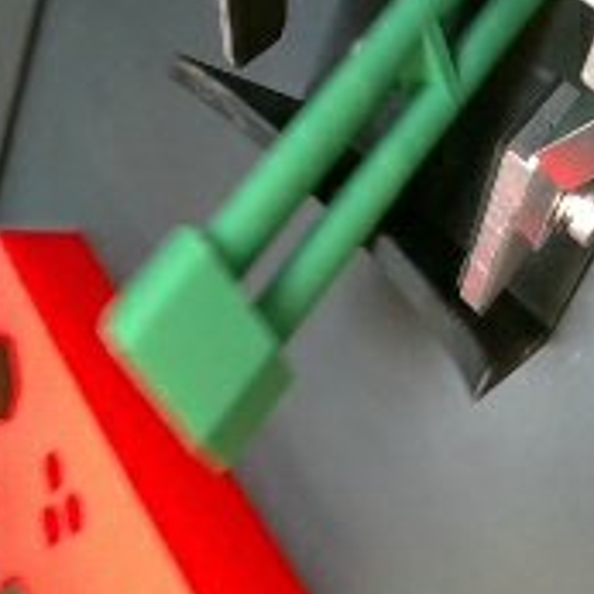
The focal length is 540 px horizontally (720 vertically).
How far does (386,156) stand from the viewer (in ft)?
0.47

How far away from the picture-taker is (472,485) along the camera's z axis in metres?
0.20

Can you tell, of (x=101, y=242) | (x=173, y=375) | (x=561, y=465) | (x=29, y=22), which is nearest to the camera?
(x=173, y=375)

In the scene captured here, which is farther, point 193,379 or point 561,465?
point 561,465

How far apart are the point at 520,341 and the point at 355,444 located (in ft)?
0.31

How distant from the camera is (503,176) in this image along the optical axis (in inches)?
4.31

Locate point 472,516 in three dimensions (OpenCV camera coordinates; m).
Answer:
(0.064, 0.060, 0.196)

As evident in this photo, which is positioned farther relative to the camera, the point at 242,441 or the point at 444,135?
the point at 444,135

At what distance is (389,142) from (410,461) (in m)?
0.10

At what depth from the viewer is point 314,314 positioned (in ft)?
0.76

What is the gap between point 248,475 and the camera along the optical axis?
258mm

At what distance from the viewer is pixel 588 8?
0.16 metres

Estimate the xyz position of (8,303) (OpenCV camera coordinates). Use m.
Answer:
(-0.148, 0.002, 0.283)

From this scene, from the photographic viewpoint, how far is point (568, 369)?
0.17 metres

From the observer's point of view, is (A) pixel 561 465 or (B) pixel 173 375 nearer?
(B) pixel 173 375

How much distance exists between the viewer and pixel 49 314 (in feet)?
0.89

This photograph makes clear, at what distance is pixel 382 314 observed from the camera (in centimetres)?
21.4

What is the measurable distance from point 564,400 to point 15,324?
0.836ft

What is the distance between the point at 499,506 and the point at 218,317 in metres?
0.12

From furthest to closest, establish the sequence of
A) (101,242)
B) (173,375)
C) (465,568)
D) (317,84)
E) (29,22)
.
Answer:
(29,22) → (101,242) → (317,84) → (465,568) → (173,375)

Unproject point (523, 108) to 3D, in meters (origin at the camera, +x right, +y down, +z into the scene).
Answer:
(0.075, -0.047, 0.171)

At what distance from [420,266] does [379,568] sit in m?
0.12

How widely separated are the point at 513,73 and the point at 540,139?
79 millimetres
